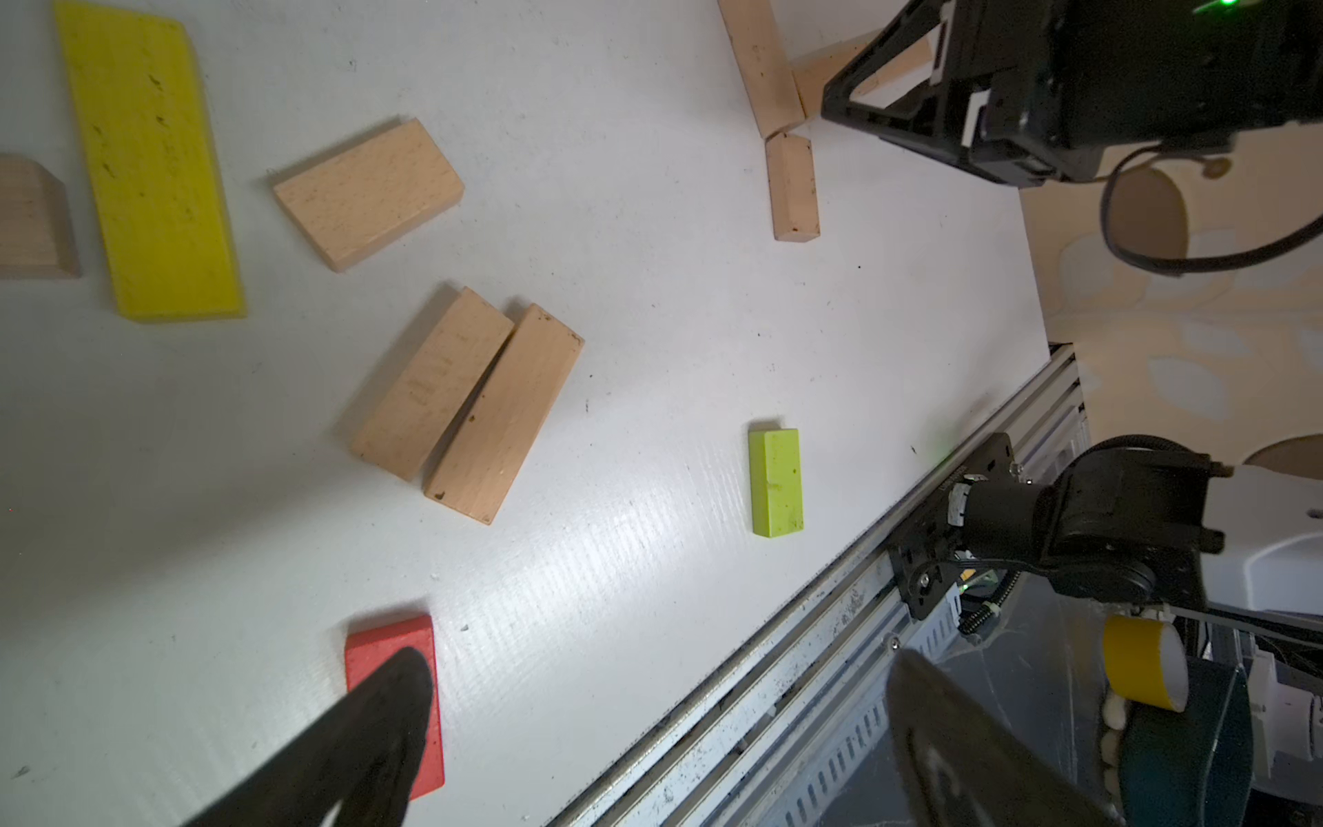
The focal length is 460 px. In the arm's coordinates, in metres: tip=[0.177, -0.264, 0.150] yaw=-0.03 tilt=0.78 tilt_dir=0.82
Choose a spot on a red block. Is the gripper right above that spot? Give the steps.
Red block: at (369, 647)
Where the gripper would land: (498, 556)
Offset right in the picture ≈ -0.048 m
Offset up in the picture ≈ -0.023 m
Picture right, in the arm's axes = (cos(yaw), sin(yaw)) = (cos(-0.03), sin(-0.03)) = (1.000, -0.030)
Picture up, in the arm's axes = (-sin(yaw), cos(yaw)) = (0.030, 1.000)
Move = offset right · picture right + offset up · picture up = -0.048 · (1.000, -0.030) + (-0.023) · (0.030, 1.000) = (-0.049, -0.022) m
Goal = tip + move = (0.177, -0.264) + (-0.049, -0.022) = (0.128, -0.286) m
Length of the move = √((-0.049)² + (-0.022)²) = 0.054 m
Lined up (within 0.02 m)? 0.054 ≥ 0.02, so no
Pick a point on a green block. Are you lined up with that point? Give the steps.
Green block: at (774, 446)
Where the gripper would land: (498, 556)
Offset right in the picture ≈ 0.154 m
Offset up in the picture ≈ 0.047 m
Picture right, in the arm's axes = (cos(yaw), sin(yaw)) = (cos(-0.03), sin(-0.03)) = (1.000, -0.030)
Picture up, in the arm's axes = (-sin(yaw), cos(yaw)) = (0.030, 1.000)
Move = offset right · picture right + offset up · picture up = 0.154 · (1.000, -0.030) + 0.047 · (0.030, 1.000) = (0.155, 0.042) m
Goal = tip + move = (0.177, -0.264) + (0.155, 0.042) = (0.332, -0.222) m
Length of the move = √(0.155² + 0.042²) = 0.161 m
Lined up (within 0.02 m)? 0.161 ≥ 0.02, so no
